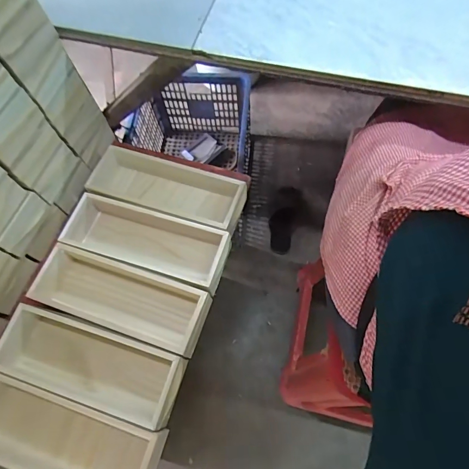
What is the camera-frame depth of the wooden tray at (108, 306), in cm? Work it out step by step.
Opposite edges: (41, 268), (202, 328)
Real span across the line of sight ≈ 29.0 cm
Apparent span = √((202 - 41)² + (328 - 268)²) = 172 px
Focal length ≈ 350 px
Depth = focal length × real span / apparent span = 350 × 29.0 / 172 = 59.0 cm
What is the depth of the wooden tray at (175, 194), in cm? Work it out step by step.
Opposite edges: (96, 166), (242, 209)
Real span across the line of sight ≈ 29.3 cm
Apparent span = √((242 - 96)² + (209 - 166)²) = 152 px
Depth = focal length × real span / apparent span = 350 × 29.3 / 152 = 67.5 cm
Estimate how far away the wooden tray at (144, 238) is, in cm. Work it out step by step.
Opposite edges: (72, 213), (224, 266)
Real span across the line of sight ≈ 29.0 cm
Apparent span = √((224 - 72)² + (266 - 213)²) = 161 px
Depth = focal length × real span / apparent span = 350 × 29.0 / 161 = 63.0 cm
